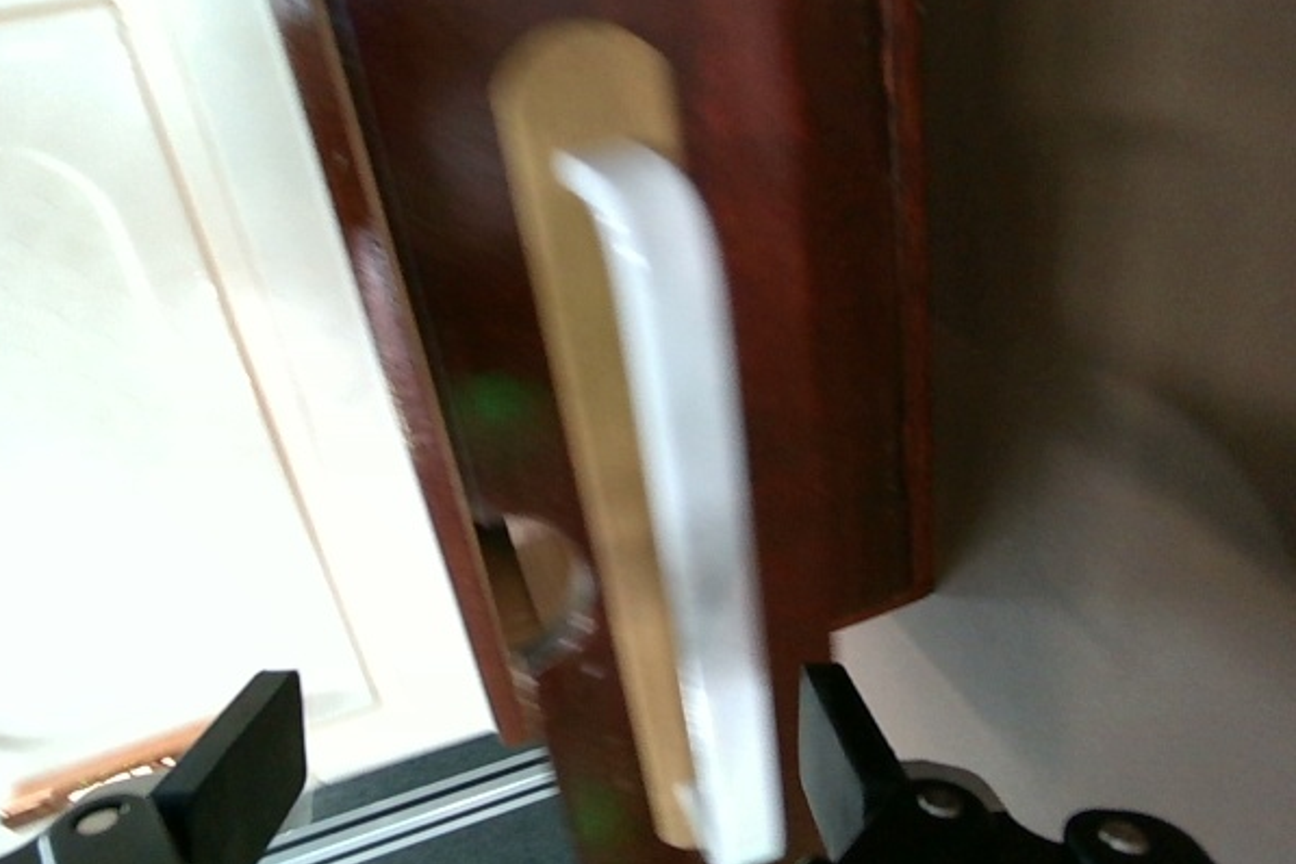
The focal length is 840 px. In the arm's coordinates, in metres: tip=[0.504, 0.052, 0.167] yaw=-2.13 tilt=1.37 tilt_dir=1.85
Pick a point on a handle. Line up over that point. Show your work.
Handle: at (678, 511)
Where the gripper would land: (669, 598)
Error right in the picture ≈ -0.006 m
Error up in the picture ≈ 0.027 m
Picture right, in the arm's axes = (cos(yaw), sin(yaw)) = (cos(-2.13), sin(-2.13)) = (-0.531, -0.848)
Picture up, in the arm's axes = (-sin(yaw), cos(yaw)) = (0.848, -0.531)
Move = error right × picture right + error up × picture up = -0.006 × (-0.531, -0.848) + 0.027 × (0.848, -0.531) = (0.026, -0.009) m
New position = tip + move = (0.504, 0.052) + (0.026, -0.009) = (0.530, 0.043) m
Distance to move = √(0.026² + (-0.009)²) = 0.028 m
Lined up already (within 0.02 m)? 0.028 ≥ 0.02, so no
